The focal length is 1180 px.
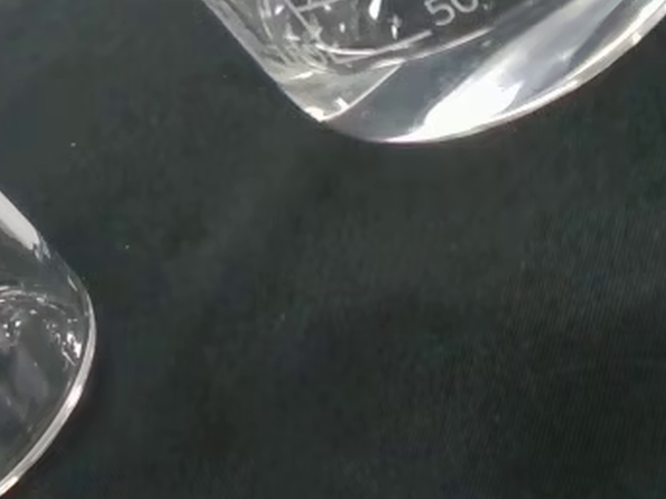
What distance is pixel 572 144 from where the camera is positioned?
20.5cm

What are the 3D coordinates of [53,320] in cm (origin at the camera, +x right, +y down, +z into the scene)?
(-5.2, 1.3, 21.9)

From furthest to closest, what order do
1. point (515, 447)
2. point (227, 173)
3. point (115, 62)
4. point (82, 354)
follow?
point (115, 62)
point (227, 173)
point (82, 354)
point (515, 447)

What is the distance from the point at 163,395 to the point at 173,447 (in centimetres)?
1.2

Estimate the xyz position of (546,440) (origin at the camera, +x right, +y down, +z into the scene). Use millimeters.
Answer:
(30, 27, 170)

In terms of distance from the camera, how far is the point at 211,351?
0.211 metres

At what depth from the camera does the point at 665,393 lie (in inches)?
6.57

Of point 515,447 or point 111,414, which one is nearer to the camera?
point 515,447

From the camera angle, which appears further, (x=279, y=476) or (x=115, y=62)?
(x=115, y=62)

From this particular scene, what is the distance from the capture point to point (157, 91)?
27.7 cm

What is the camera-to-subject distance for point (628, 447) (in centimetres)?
16.4

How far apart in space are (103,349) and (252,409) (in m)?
0.041

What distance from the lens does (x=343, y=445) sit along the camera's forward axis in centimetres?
18.5

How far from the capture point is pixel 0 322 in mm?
211

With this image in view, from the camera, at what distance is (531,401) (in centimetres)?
17.5

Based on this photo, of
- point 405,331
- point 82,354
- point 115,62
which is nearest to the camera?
point 405,331

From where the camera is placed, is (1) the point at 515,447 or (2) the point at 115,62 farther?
(2) the point at 115,62

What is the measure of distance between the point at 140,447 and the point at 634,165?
0.095m

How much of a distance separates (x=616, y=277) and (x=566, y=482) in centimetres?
3.5

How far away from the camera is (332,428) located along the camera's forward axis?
18.8 centimetres

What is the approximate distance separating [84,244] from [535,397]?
114 millimetres

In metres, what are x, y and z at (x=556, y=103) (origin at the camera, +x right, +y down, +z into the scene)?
(0.040, -0.026, 0.214)

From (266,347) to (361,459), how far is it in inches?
1.27
